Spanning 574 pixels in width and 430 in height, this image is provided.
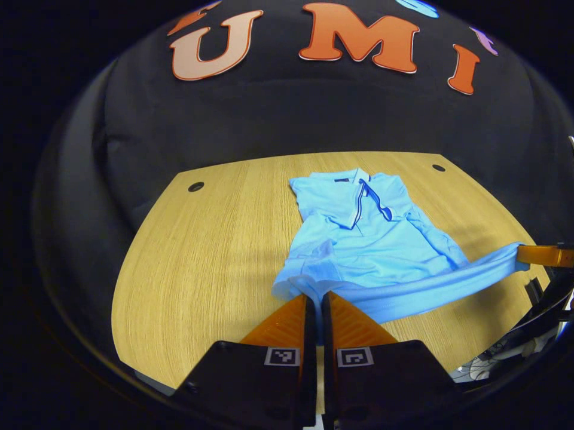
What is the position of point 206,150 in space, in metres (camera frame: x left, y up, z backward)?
(0.298, 0.261, -0.612)

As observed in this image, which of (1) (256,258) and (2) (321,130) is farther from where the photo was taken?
(2) (321,130)

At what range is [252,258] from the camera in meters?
0.329

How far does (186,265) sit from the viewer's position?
32.5 centimetres

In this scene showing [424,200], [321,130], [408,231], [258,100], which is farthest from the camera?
[321,130]

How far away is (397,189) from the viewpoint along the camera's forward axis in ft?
1.422

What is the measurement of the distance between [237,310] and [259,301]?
0.127 ft

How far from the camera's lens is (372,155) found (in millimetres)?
625

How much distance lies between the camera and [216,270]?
12.38 inches

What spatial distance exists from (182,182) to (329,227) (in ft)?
1.803

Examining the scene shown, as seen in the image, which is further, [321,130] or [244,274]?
[321,130]

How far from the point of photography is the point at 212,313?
248 millimetres

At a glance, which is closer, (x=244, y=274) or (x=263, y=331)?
(x=263, y=331)

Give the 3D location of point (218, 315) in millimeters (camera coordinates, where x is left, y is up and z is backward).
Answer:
(113, -173, -245)

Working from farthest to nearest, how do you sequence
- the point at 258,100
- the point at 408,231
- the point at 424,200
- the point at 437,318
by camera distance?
the point at 258,100, the point at 424,200, the point at 408,231, the point at 437,318

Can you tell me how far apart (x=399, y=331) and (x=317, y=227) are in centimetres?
25.2

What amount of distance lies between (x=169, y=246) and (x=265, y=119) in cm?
48.4

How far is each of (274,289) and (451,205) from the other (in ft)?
1.628

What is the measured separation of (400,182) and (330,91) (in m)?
0.369

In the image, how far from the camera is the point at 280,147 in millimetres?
623

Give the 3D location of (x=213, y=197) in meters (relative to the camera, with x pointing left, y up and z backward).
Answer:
(0.204, 0.053, -0.497)

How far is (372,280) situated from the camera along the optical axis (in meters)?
0.254

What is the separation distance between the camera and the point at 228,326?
0.755ft
